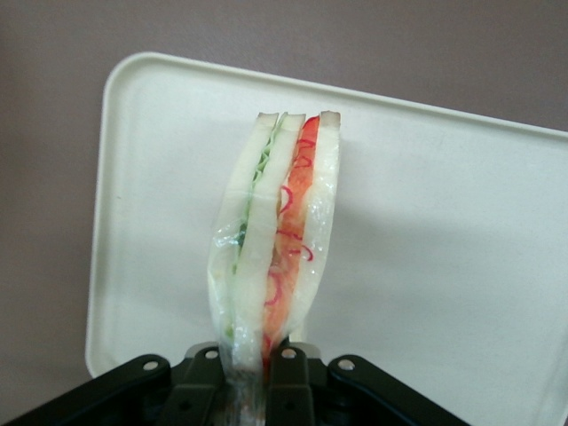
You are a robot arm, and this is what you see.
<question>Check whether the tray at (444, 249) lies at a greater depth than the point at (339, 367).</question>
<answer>yep</answer>
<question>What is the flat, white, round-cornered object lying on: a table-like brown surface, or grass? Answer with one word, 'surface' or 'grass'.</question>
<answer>surface</answer>
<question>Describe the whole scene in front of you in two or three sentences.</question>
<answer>A wrapped sandwich with green and orange-red fillings between slices of white bread is at the middle of the view, above a white tray with rounded corners. The tray rests on a plain grey-brown surface. Two black gripper fingers reach in from the bottom edge and meet at the lower end of the sandwich's clear wrapping.</answer>
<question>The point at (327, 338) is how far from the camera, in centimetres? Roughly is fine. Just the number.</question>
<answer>27</answer>
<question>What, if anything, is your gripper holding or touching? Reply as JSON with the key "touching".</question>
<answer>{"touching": "wrapped sandwich"}</answer>
